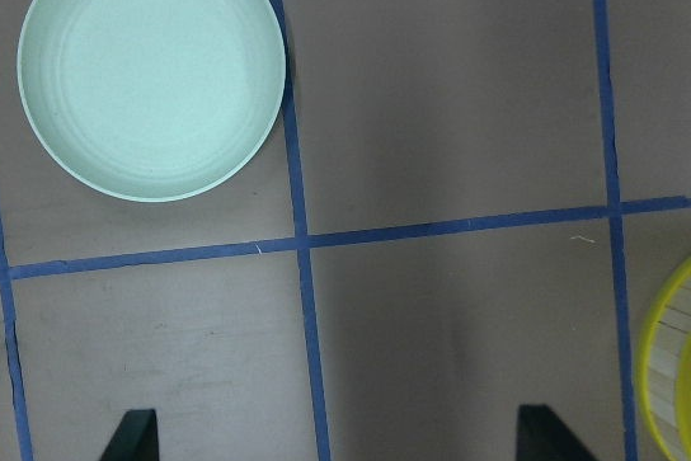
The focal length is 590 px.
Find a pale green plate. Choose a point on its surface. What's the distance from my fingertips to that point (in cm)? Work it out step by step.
Where the fingertips would meet: pixel (333, 421), depth ≈ 16.0 cm
Pale green plate: pixel (150, 59), depth ≈ 45.4 cm
Forward = object depth - fingertip depth = 45.4 - 16.0 = 29.4 cm
Right of the fingertips ≈ -12.0 cm
Down from the fingertips ≈ -17.3 cm
Distance = sqrt(forward^2 + right^2 + down^2) = sqrt(29.4^2 + (-12.0)^2 + (-17.3)^2) = 36.2 cm
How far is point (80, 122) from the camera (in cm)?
45.5
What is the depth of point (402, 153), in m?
0.46
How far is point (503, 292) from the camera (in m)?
0.46
